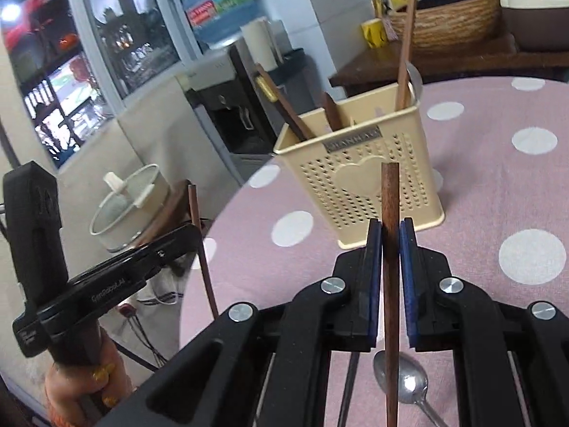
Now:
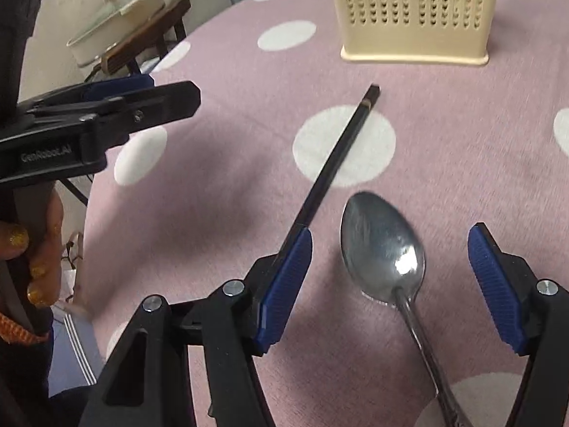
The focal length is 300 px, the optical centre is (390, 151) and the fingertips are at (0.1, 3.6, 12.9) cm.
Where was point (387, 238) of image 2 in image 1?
[400, 372]
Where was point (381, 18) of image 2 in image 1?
[358, 219]
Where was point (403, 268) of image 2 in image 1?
[413, 386]
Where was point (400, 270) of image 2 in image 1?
[411, 387]
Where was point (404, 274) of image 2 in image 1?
[414, 389]
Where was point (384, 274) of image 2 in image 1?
[403, 391]
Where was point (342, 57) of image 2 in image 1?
[340, 247]
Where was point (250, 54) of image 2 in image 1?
[270, 252]
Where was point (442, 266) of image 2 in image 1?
[437, 377]
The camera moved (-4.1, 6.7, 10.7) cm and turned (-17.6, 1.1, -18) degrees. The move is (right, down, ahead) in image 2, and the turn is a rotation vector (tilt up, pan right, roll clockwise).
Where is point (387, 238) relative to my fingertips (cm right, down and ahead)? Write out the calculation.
In image 1: (400, 372)
Lens distortion: too large to triangulate
Depth by eye ≈ 13.8 cm
Right of the camera = (x - centre x) × depth / focal length = (387 - 390) × 13.8 / 300 = -0.1 cm
Down from the camera = (y - centre y) × depth / focal length = (238 - 151) × 13.8 / 300 = 4.0 cm
From the fingertips = (right, down, depth) - fingertips = (-0.1, 4.0, 13.8) - (0.1, 3.6, 12.9) = (-0.2, 0.4, 0.9) cm
If I closed now, would that point be between the fingertips? maybe
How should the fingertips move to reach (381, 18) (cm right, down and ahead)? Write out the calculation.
In image 1: (358, 219)
Lens distortion: too large to triangulate
Depth by eye ≈ 22.7 cm
Right of the camera ≈ -0.7 cm
Down from the camera ≈ -10.8 cm
From the fingertips = (right, down, depth) - fingertips = (-0.7, -10.8, 22.7) - (0.1, 3.6, 12.9) = (-0.8, -14.4, 9.8) cm
If I closed now, would that point be between the fingertips? no
